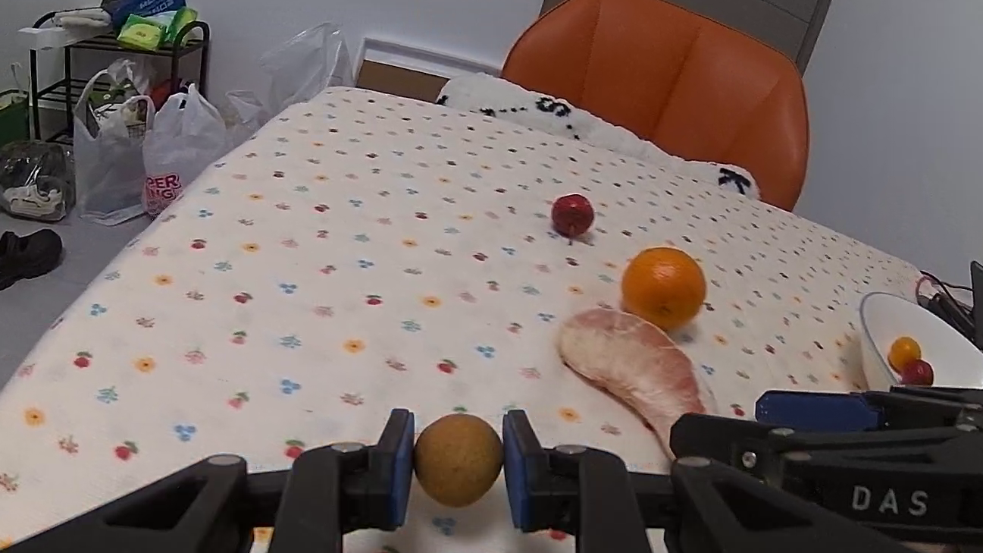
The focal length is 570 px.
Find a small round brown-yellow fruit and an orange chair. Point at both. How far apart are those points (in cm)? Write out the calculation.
Small round brown-yellow fruit: at (458, 459), depth ≈ 13.6 cm
Orange chair: at (667, 86), depth ≈ 80.2 cm
Difference across the image ≈ 48.3 cm
Depth difference = 80.2 - 13.6 = 66.6 cm
Straight-line distance = √(difference across the image² + depth difference²) = √(48.3² + 66.6²) = 82.3 cm
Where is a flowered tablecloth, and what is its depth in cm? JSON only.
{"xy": [317, 278], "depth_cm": 24.9}
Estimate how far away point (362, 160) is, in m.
0.361
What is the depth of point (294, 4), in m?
1.527
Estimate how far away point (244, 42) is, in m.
1.592
